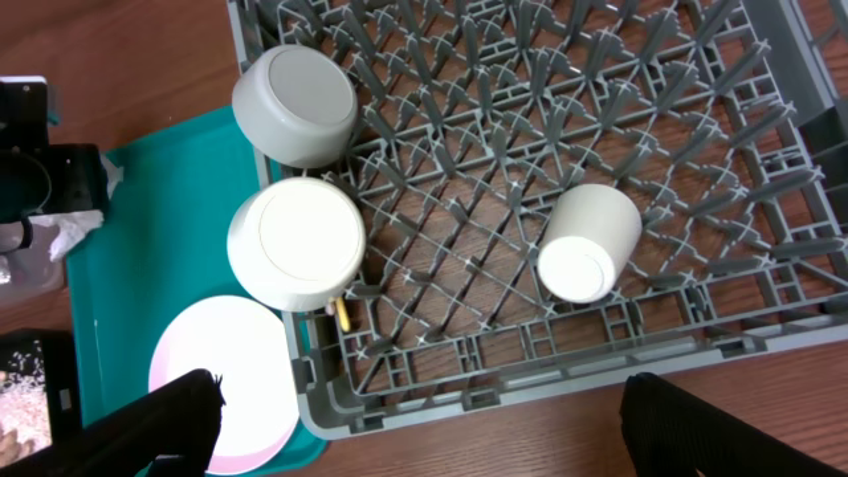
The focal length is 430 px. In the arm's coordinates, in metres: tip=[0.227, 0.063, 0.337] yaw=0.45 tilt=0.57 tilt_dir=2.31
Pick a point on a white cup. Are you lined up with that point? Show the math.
White cup: at (293, 92)
Where the gripper would land: (482, 310)
Error right in the image ≈ -0.159 m
Error up in the image ≈ 0.191 m
Image right, in the arm's axes = (cos(yaw), sin(yaw)) = (cos(0.45), sin(0.45)) = (0.900, 0.435)
Image up, in the arm's axes = (-sin(yaw), cos(yaw)) = (-0.435, 0.900)
Move = error right × image right + error up × image up = -0.159 × (0.900, 0.435) + 0.191 × (-0.435, 0.900) = (-0.226, 0.103) m
Target = tip + move = (0.227, 0.063) + (-0.226, 0.103) = (0.001, 0.166) m
Distance to move = √((-0.226)² + 0.103²) = 0.248 m
Lined up (within 0.02 m)? 0.248 ≥ 0.02, so no
